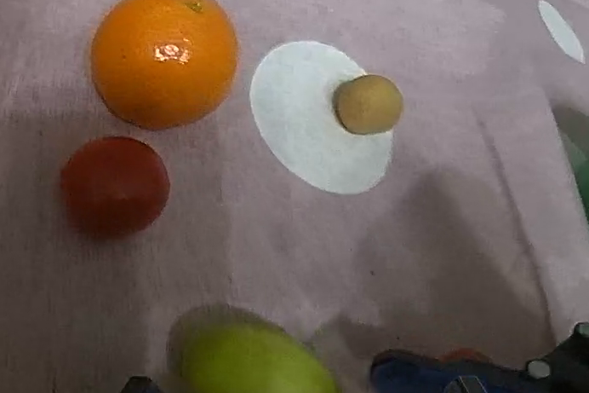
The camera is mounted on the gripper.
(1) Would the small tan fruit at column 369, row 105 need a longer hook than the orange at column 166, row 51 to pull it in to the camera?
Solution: yes
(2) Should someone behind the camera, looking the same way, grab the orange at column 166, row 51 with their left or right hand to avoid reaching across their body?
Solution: left
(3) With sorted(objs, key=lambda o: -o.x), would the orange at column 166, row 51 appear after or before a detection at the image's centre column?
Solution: after
